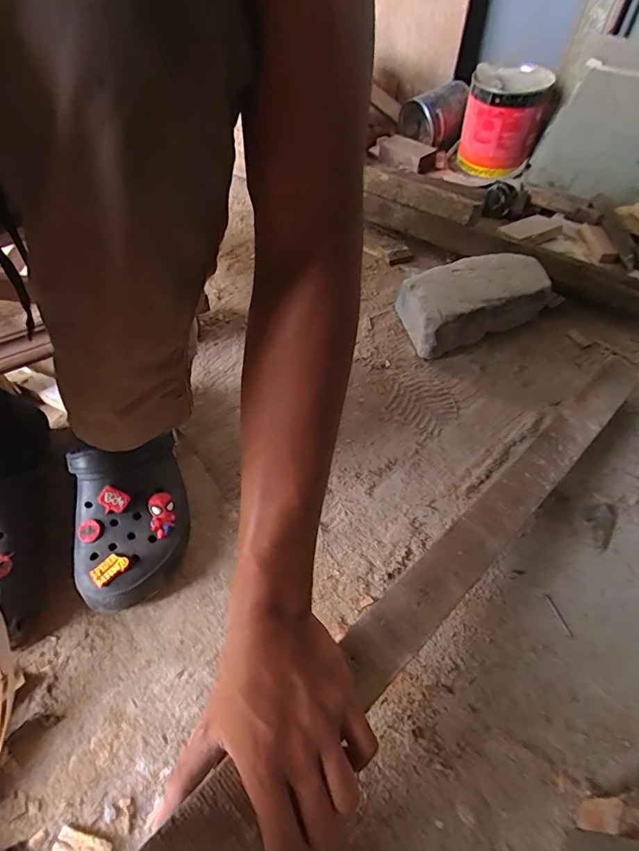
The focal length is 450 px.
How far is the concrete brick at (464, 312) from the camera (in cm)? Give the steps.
Endpoints: (402, 325), (545, 272)
True size ≈ 22.6 cm
Apparent size = sqrt((545 - 402)^2 + (325 - 272)^2) = 153 px
Distance = focal length * true size / apparent size = 450 * 22.6 / 153 = 66.5 cm
